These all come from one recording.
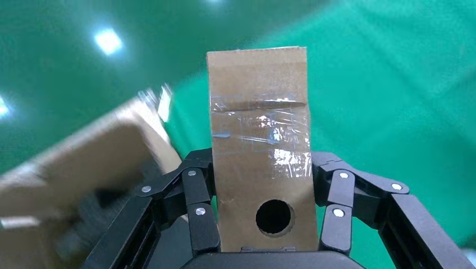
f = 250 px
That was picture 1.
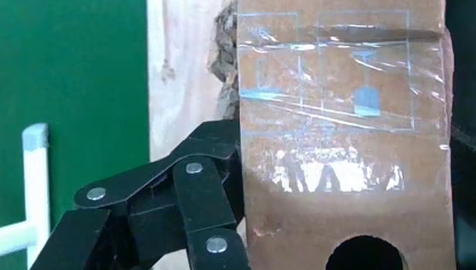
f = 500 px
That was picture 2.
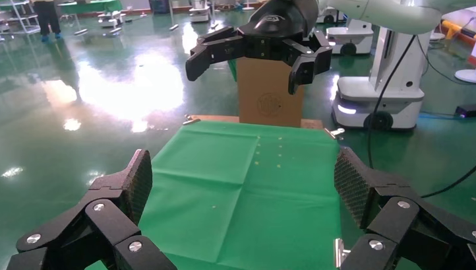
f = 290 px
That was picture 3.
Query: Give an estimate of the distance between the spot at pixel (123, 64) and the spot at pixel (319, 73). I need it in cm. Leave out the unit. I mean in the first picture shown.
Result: 46.7
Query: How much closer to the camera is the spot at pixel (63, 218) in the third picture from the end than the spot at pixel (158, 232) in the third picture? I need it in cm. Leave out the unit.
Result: 19.5
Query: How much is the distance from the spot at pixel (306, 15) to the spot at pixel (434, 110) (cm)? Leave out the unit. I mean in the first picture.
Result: 38.0
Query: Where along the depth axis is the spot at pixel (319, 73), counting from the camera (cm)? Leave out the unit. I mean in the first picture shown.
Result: 58.0
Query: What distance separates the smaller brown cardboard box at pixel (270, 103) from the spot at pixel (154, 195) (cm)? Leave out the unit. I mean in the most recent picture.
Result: 111.3
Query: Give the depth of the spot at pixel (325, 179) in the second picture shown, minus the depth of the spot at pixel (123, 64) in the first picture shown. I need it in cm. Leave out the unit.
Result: -44.7
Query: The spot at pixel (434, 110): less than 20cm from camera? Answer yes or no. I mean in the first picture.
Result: No
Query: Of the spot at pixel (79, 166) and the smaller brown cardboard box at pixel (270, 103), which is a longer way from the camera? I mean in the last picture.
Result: spot at pixel (79, 166)
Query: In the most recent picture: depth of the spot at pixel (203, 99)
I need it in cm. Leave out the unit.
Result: 301.7
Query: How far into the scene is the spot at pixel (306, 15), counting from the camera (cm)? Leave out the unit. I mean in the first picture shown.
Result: 61.9
